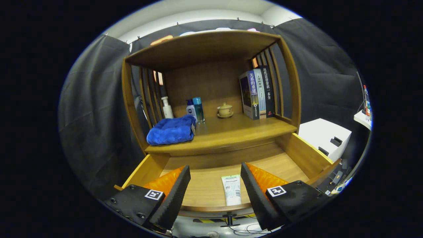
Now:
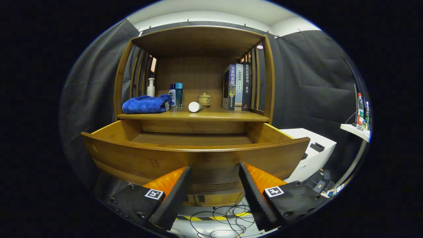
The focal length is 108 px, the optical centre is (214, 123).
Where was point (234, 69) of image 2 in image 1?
[253, 75]
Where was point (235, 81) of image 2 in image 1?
[256, 89]
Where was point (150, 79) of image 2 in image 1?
[163, 98]
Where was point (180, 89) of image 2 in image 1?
[199, 104]
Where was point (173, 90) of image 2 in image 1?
[192, 106]
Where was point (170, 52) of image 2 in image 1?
[174, 63]
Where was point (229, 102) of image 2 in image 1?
[253, 112]
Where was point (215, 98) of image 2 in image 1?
[235, 105]
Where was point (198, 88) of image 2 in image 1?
[215, 97]
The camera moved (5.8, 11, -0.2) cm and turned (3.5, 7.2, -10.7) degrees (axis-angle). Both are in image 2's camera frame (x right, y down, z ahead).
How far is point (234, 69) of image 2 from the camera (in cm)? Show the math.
Same point in image 1: (253, 75)
Lens distortion: too large to triangulate
Depth ~ 43.7 cm
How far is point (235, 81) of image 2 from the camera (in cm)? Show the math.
Same point in image 1: (256, 89)
Lens distortion: too large to triangulate
Depth ~ 45.3 cm
